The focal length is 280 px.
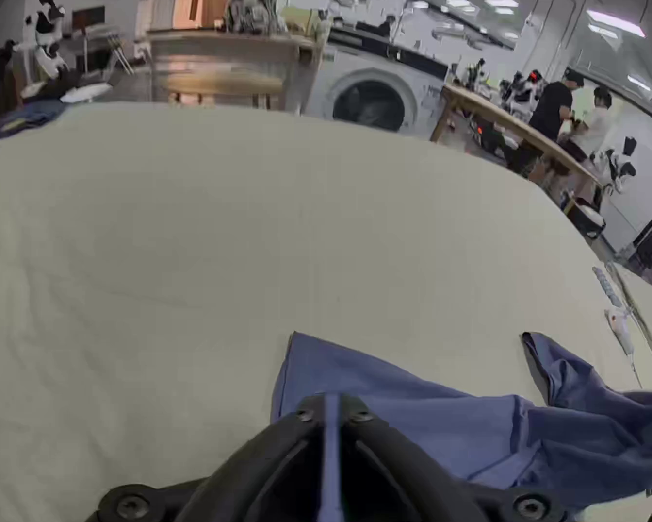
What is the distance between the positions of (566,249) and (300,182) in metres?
0.742

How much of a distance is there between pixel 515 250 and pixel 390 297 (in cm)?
35.9

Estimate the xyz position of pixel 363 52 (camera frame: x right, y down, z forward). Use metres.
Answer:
(0.157, -0.889, 0.959)

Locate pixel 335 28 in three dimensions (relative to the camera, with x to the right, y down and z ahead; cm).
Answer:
(4.0, -96.8, 88.8)

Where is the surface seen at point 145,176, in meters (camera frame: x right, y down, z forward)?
(-0.272, -0.131, 0.350)

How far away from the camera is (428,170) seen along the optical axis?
62.0cm

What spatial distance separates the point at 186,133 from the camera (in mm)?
476

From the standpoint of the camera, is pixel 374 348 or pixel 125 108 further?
pixel 125 108

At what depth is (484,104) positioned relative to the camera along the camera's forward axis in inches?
44.40

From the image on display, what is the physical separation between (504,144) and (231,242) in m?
4.330

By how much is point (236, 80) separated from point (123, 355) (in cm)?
160.8

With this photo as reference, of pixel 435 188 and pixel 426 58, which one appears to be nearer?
pixel 435 188

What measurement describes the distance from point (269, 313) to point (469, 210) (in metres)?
0.473

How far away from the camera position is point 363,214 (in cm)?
40.9

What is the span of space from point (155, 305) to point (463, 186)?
665 millimetres

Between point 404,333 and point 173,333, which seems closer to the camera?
point 173,333

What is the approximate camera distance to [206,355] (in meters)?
0.212

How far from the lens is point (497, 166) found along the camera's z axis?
0.889m

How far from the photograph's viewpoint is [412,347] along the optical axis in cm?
26.9

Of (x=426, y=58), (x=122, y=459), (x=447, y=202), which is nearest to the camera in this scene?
(x=122, y=459)

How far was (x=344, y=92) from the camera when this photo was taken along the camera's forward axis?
1.112m

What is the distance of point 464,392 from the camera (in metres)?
0.240

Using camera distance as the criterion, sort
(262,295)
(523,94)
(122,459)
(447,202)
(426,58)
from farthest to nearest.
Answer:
(523,94), (426,58), (447,202), (262,295), (122,459)
